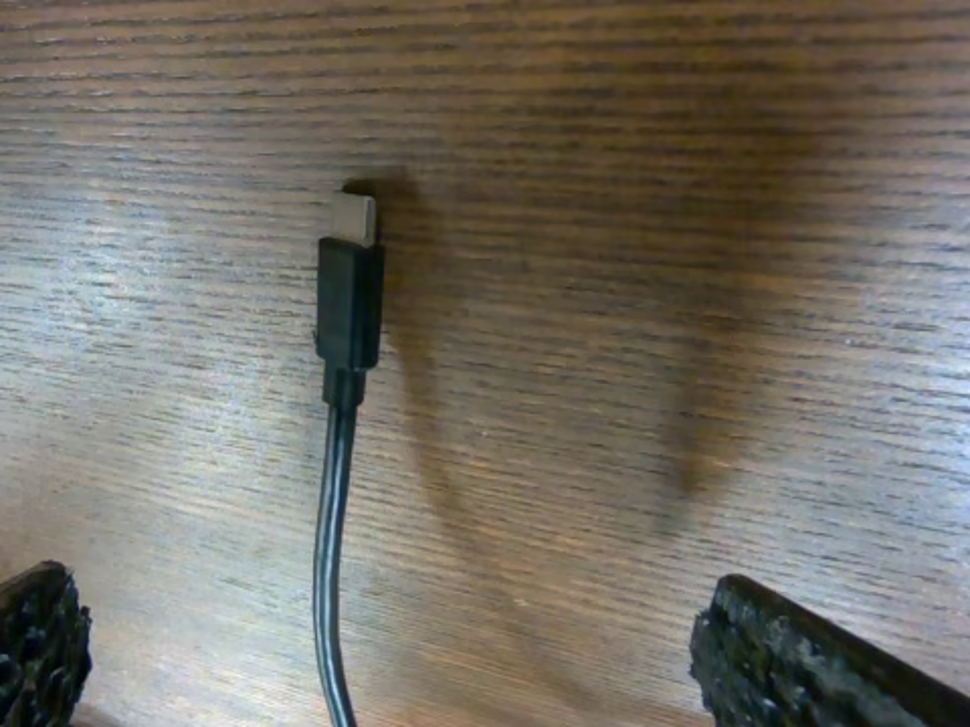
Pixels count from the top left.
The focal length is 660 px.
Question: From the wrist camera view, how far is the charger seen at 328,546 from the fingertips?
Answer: 0.02 metres

